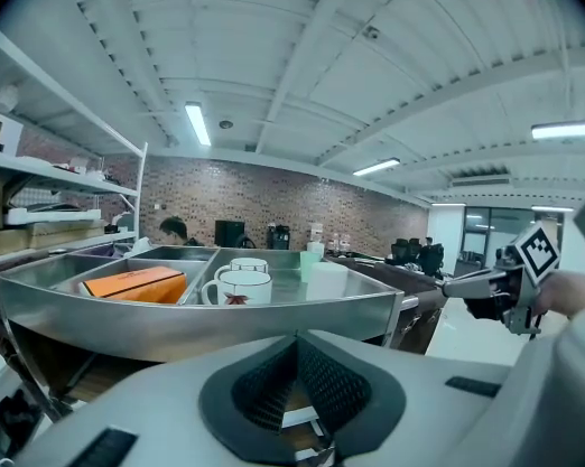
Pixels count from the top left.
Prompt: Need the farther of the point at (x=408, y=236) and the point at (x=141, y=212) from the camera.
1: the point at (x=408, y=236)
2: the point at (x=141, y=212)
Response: 1: the point at (x=408, y=236)

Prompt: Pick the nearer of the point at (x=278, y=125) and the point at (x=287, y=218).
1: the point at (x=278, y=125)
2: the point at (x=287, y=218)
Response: 1: the point at (x=278, y=125)

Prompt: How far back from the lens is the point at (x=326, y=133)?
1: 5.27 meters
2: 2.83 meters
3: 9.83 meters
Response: 2: 2.83 meters

